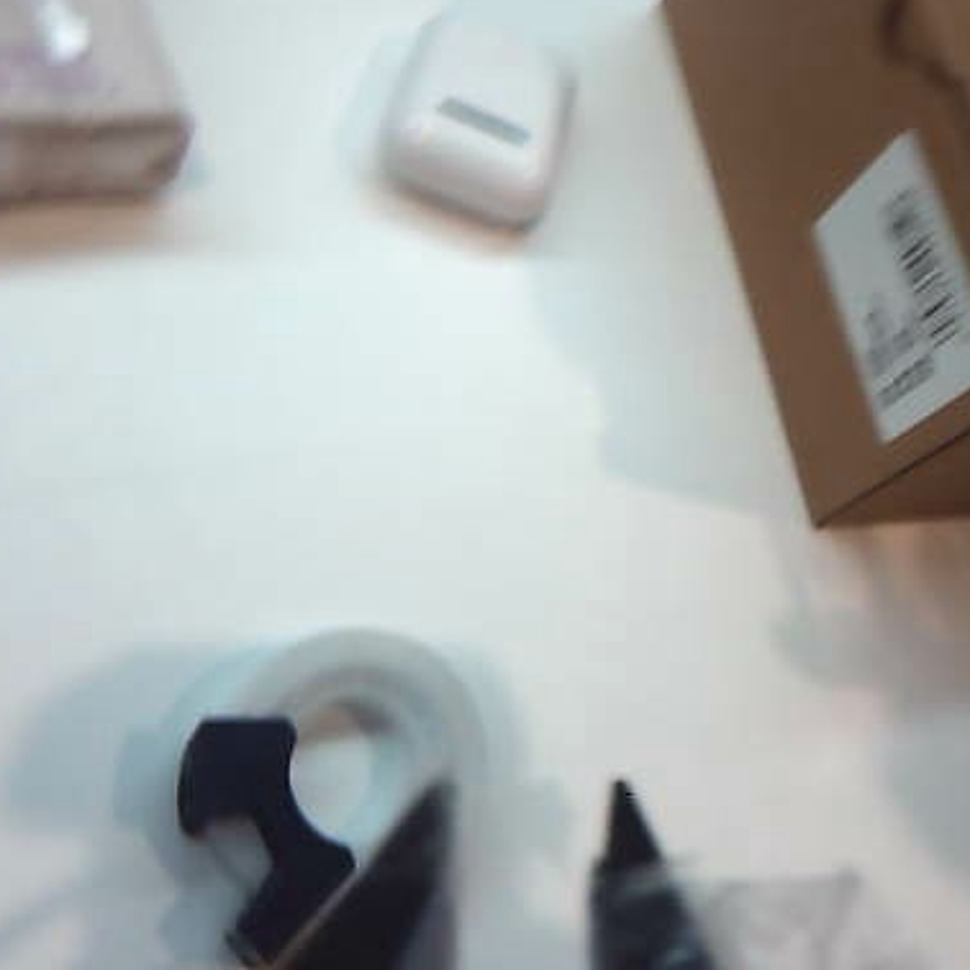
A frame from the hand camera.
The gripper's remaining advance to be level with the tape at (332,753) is 92 millimeters.
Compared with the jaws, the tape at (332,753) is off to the left.
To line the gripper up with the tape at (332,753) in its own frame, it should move 51 millimeters left and 94 millimeters down.
